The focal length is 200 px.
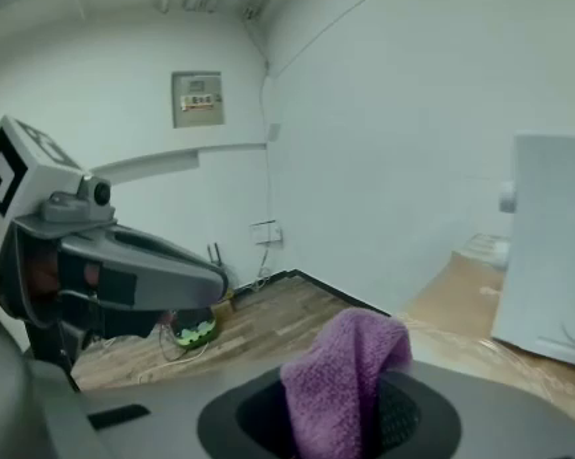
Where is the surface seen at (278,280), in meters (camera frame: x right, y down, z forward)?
(-0.114, 0.569, 2.215)

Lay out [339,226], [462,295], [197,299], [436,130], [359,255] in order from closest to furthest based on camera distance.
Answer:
[197,299] → [462,295] → [436,130] → [359,255] → [339,226]

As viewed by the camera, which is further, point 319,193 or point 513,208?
point 319,193

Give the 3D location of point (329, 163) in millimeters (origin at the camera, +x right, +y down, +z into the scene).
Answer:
(291, -476, 1391)

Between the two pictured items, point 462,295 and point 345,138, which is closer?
point 462,295

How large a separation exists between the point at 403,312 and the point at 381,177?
950 mm

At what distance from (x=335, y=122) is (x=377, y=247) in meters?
0.881

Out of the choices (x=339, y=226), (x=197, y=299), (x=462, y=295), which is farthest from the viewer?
(x=339, y=226)

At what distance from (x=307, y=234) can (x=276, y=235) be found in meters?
0.403

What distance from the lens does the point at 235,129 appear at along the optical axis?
186.8cm

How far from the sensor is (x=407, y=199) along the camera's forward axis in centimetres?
92.8

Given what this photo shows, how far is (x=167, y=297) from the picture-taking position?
0.372 ft

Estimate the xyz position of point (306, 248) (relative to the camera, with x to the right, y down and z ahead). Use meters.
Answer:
(0.177, 0.185, 1.931)

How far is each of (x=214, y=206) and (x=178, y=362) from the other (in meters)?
1.338

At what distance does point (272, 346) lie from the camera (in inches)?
48.13

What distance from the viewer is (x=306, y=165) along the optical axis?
164.2cm

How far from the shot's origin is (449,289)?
28.7 cm

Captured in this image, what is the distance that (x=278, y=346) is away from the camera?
47.88 inches

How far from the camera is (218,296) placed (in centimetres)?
13.1

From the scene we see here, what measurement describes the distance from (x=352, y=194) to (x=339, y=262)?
1.862 feet

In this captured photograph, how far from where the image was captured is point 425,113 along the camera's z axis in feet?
2.404

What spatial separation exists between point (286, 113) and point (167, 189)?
1.238 metres
